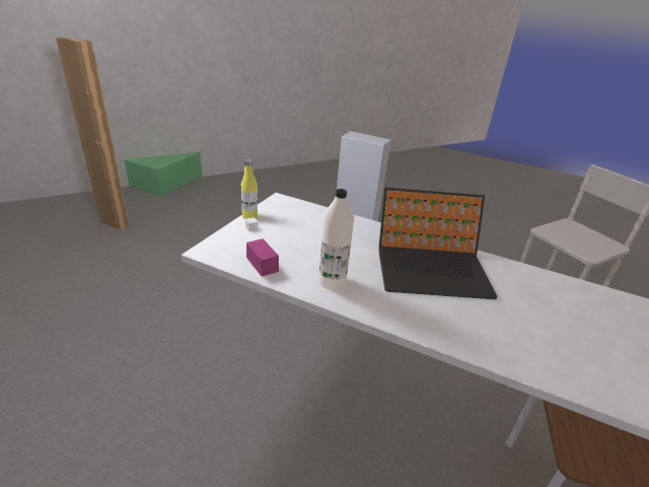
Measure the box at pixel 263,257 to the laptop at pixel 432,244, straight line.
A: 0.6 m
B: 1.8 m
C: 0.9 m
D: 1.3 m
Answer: A
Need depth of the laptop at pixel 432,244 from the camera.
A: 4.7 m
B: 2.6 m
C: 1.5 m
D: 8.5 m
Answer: C
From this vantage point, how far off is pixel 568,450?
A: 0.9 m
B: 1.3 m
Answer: B
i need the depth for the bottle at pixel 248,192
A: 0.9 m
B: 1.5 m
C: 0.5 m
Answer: B
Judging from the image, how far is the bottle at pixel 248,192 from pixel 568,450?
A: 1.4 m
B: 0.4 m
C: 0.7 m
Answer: A
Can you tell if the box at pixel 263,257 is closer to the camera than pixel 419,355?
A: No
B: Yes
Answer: B
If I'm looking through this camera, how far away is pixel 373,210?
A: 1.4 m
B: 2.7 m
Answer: B
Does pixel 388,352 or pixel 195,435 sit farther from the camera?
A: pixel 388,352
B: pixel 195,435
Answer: A
